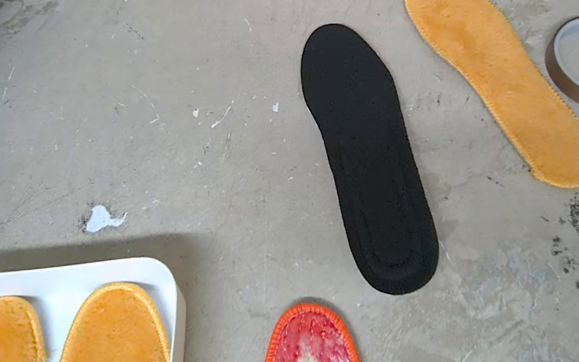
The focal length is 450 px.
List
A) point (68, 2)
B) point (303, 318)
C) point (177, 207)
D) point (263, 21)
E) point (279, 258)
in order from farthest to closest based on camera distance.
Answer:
point (68, 2)
point (263, 21)
point (177, 207)
point (279, 258)
point (303, 318)

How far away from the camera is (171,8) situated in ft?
1.492

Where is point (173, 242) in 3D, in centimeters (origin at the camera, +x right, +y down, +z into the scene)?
(-8.7, 4.2, 35.5)

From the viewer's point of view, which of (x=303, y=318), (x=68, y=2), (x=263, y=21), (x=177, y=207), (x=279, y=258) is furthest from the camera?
(x=68, y=2)

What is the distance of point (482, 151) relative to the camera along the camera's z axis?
1.163ft

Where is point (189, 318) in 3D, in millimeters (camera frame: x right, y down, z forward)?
(-70, 89, 332)

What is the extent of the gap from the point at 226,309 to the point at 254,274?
0.096ft

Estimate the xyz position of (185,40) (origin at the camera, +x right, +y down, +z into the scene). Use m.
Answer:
(-0.100, -0.130, 0.435)

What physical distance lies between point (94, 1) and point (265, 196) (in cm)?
28.5

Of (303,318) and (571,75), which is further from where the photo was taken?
(571,75)

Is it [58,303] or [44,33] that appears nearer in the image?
[58,303]

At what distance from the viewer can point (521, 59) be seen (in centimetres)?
37.2

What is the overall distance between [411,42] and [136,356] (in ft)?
1.074

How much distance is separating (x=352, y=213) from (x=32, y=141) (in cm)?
28.6

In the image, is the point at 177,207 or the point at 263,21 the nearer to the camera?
the point at 177,207

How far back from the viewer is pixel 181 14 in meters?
0.450

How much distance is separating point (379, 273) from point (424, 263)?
33 millimetres

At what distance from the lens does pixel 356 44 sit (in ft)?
1.318

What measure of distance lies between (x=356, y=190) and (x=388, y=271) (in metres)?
0.062

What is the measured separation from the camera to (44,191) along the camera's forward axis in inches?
15.17

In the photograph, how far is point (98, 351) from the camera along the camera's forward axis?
1.039ft

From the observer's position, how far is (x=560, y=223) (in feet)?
1.065

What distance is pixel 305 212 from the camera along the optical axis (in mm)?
352
